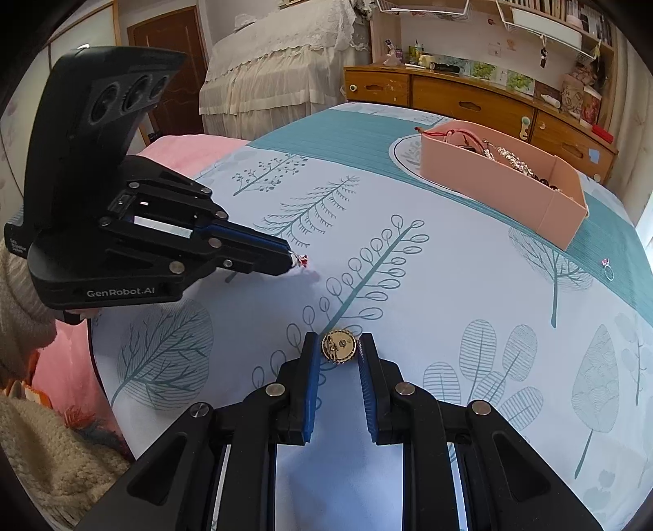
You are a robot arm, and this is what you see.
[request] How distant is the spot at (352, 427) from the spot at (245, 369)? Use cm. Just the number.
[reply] 6
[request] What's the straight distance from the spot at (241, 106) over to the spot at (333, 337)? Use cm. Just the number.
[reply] 173
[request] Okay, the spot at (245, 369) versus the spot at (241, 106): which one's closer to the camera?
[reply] spot at (245, 369)
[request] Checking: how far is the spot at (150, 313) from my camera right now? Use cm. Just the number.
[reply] 14
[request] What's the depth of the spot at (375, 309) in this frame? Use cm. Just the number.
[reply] 13
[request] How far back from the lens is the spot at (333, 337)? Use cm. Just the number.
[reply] 12
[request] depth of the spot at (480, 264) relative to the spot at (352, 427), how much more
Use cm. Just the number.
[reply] 5
